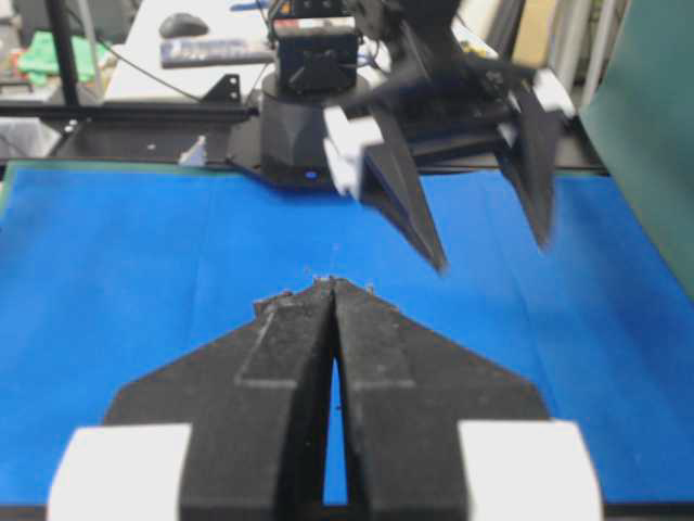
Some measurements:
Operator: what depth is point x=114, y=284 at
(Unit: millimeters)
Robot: about 618 millimeters
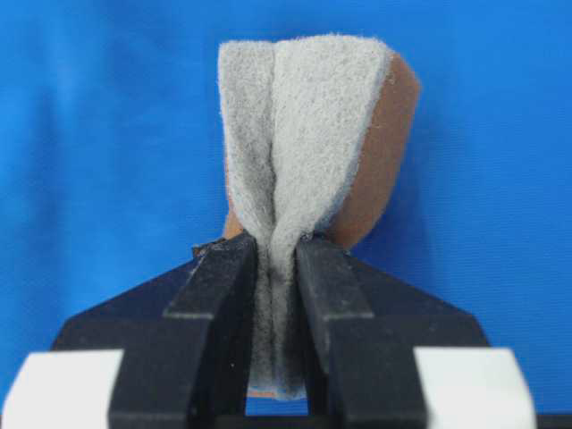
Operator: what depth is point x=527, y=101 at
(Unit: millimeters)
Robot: about 190 millimeters
